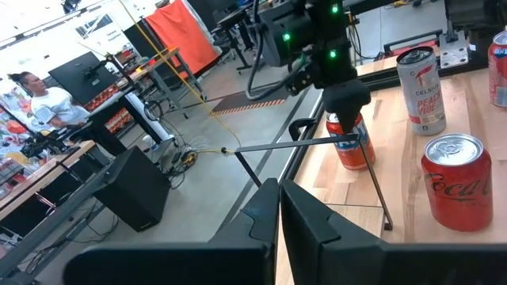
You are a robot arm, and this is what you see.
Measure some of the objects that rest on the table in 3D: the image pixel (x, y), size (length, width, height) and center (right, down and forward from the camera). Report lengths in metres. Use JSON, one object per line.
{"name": "red soda can", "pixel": [456, 168], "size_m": [0.058, 0.055, 0.121], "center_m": [0.254, 0.058, 0.310]}

